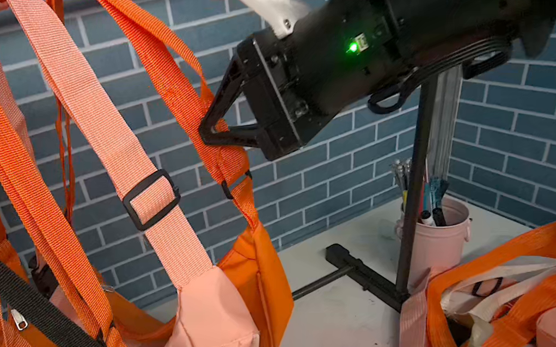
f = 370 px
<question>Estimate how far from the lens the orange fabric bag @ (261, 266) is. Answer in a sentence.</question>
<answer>The estimated depth of the orange fabric bag @ (261, 266) from the camera is 11.4 inches.</answer>
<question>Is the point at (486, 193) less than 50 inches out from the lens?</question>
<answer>Yes</answer>
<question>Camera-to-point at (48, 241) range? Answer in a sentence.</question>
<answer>The point at (48, 241) has a depth from the camera of 9.1 inches.</answer>
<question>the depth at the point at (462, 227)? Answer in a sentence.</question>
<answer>The picture puts the point at (462, 227) at a depth of 23.5 inches.</answer>
